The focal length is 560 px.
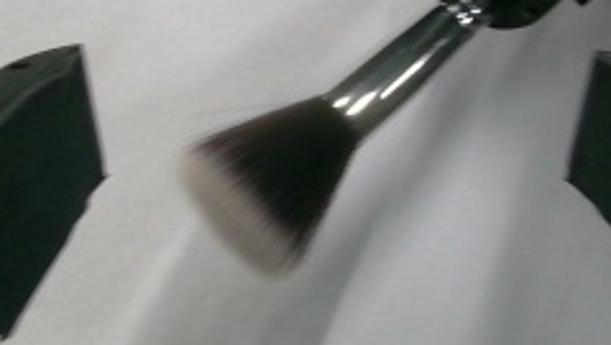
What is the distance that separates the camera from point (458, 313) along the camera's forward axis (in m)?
0.16

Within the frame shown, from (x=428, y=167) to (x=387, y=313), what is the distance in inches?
1.78

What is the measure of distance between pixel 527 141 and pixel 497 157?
0.01 meters

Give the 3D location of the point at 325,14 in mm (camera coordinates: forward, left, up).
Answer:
(181, -7, 53)

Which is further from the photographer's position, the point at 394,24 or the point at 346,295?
the point at 394,24

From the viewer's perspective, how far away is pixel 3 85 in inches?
3.08

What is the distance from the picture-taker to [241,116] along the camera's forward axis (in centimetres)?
16.7

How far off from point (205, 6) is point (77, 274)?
90 mm

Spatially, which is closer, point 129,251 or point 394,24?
point 129,251

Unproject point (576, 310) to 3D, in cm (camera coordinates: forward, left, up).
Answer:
(16.5, -7.9, -4.0)

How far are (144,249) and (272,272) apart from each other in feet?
0.12

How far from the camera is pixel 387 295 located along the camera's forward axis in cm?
15.8

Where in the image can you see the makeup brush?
(325, 149)

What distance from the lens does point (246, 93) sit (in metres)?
0.17

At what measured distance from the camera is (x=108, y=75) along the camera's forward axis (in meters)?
0.17

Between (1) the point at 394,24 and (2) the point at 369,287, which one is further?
(1) the point at 394,24

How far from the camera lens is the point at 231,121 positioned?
0.545 ft

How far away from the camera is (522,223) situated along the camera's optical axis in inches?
6.71
